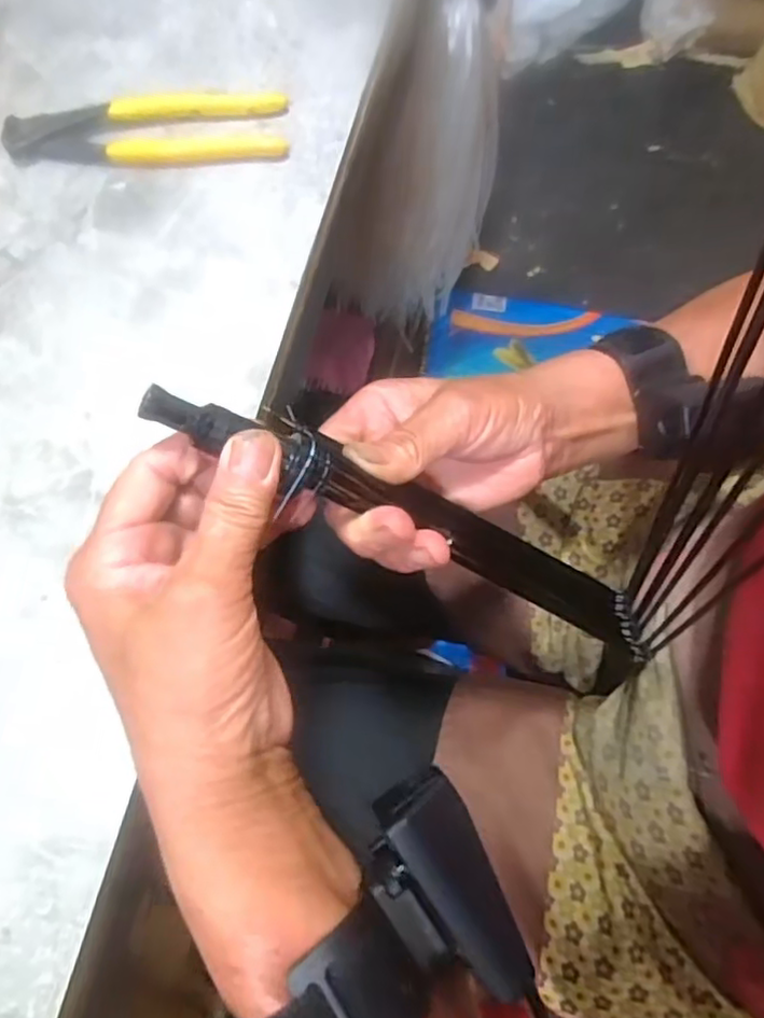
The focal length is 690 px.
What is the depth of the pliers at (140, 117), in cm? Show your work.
Opposite edges: (2, 140), (287, 140)
Actual size across the view ≈ 17.2 cm
Size in the image = 287 - 2 = 285 px
Depth = focal length · actual size / size in the image = 690 · 17.2 / 285 = 41.6 cm
